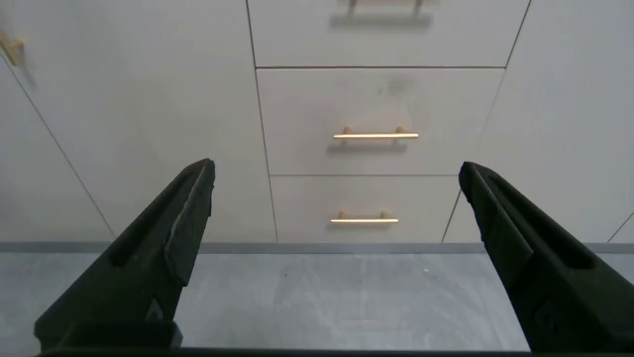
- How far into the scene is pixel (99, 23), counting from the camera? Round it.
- 49cm
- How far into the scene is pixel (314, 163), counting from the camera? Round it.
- 67cm
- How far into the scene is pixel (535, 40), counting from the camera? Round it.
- 52cm
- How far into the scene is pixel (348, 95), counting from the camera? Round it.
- 58cm
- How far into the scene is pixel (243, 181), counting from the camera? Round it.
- 71cm
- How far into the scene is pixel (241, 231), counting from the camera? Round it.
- 82cm
